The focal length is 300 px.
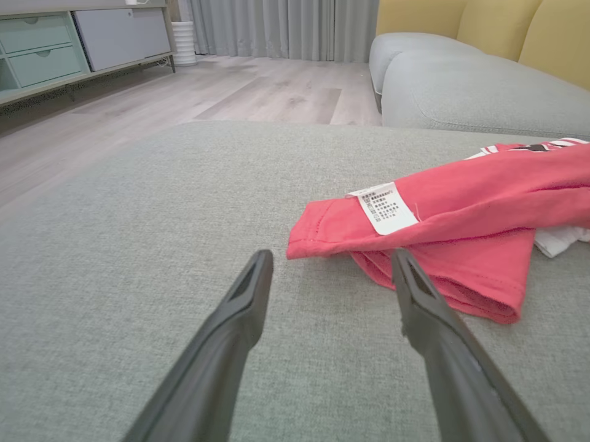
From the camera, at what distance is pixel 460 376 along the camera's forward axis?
0.06 m

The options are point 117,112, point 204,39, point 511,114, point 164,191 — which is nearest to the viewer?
point 164,191

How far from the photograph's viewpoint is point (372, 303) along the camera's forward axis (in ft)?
0.54

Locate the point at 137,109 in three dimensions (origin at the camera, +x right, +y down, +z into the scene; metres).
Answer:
(-0.882, -0.630, 1.820)

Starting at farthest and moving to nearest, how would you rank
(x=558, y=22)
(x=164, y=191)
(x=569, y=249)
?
1. (x=558, y=22)
2. (x=164, y=191)
3. (x=569, y=249)

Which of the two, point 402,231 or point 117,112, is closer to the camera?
point 402,231

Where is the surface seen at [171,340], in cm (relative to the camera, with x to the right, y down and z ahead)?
(-6.4, 6.3, 16.1)

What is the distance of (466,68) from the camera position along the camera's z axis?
2.781 ft

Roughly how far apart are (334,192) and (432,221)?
4.05 inches

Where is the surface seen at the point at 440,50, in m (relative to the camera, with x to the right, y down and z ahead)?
(0.623, -0.737, 1.241)

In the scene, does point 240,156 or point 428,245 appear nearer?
point 428,245

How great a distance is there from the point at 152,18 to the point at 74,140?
144.6 cm

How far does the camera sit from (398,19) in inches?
92.70

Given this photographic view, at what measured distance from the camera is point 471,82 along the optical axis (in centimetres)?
71.3

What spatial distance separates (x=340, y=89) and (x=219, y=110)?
36.65 inches

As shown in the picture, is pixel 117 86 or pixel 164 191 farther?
pixel 117 86

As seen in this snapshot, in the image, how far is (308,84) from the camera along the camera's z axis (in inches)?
92.39

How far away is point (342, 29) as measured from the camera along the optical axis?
3163 millimetres

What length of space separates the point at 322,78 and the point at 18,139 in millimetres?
2010

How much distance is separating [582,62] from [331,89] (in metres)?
1.56

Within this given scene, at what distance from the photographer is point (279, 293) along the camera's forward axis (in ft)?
0.58

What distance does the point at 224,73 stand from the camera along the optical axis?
2.67 m
